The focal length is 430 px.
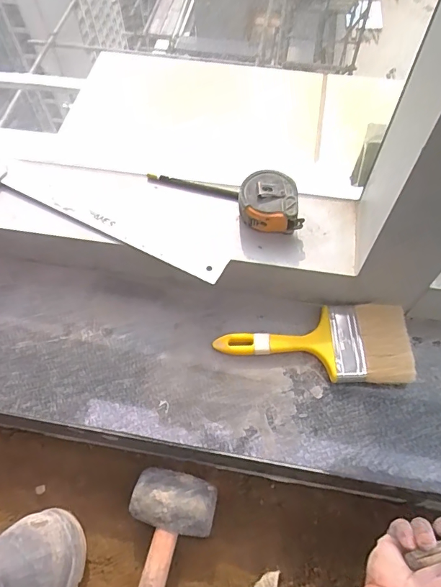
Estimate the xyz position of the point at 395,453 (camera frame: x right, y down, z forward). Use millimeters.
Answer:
(193, 177, 471)

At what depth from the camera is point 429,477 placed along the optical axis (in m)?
0.46

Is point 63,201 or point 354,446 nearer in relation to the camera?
point 354,446

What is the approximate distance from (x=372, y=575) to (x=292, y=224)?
366 millimetres

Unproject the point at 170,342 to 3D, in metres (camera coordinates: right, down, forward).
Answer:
(-0.063, 0.061, 0.537)

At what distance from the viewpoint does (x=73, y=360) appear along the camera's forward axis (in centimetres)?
53.1

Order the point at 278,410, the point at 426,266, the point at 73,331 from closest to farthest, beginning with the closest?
the point at 426,266 < the point at 278,410 < the point at 73,331

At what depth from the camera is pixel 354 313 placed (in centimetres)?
53.5

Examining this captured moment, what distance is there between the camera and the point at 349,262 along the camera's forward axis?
1.647 ft

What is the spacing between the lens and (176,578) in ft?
1.63

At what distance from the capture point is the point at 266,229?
0.51 m

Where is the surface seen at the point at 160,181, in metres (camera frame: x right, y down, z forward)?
(-0.080, -0.148, 0.565)

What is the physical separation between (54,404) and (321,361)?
32.0 centimetres

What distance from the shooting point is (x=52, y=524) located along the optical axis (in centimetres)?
47.1

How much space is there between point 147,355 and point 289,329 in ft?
0.60

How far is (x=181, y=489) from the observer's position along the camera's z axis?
1.610 ft

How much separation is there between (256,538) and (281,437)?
143 millimetres

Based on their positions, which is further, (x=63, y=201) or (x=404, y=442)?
(x=63, y=201)

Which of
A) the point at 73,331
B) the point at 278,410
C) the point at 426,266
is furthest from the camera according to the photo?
the point at 73,331

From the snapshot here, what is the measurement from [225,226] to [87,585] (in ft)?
1.47

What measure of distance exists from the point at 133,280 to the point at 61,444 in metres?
0.24

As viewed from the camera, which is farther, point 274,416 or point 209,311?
point 209,311

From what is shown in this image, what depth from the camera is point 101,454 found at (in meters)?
0.57
